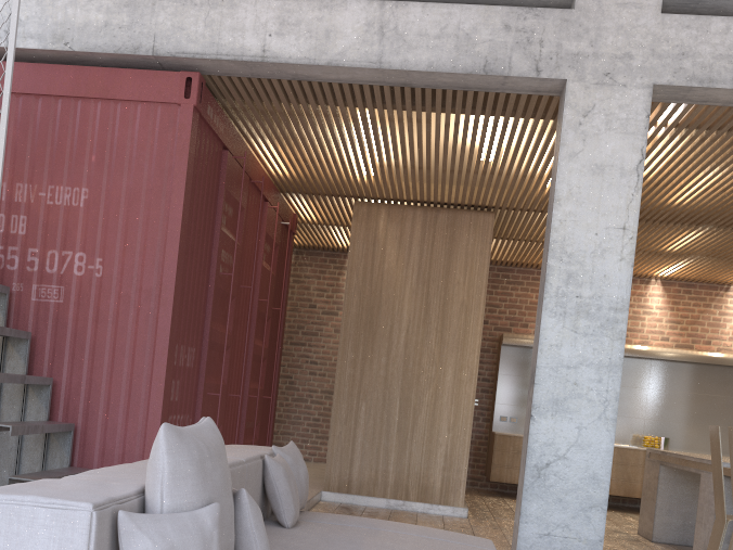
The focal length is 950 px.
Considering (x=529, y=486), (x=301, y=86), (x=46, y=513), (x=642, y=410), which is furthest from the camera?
(x=642, y=410)

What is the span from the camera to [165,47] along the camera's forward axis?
6548 mm

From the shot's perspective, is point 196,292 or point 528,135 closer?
point 196,292

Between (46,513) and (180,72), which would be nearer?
(46,513)

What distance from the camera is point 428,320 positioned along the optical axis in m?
10.1

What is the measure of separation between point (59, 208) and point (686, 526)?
22.0ft

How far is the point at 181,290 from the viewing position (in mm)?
6693

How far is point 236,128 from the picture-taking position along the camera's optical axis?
827 cm

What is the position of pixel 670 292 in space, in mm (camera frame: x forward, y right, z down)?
(13896, 4295, 274)

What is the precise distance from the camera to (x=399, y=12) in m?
6.47

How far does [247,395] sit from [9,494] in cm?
711

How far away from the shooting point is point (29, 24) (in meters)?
6.64

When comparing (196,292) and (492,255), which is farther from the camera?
(492,255)

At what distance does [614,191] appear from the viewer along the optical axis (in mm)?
6209

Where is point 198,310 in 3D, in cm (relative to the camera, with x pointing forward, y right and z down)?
(723, -128, 27)

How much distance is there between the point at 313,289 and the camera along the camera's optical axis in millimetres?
14243

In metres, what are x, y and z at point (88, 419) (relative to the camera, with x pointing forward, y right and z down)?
(6.36, -1.91, 0.98)

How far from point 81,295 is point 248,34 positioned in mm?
2078

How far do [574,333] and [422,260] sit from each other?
417 cm

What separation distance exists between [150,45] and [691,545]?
6.90 meters

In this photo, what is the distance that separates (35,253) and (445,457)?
5015mm

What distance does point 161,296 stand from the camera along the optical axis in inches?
253

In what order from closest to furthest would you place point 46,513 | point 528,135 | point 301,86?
point 46,513 < point 301,86 < point 528,135
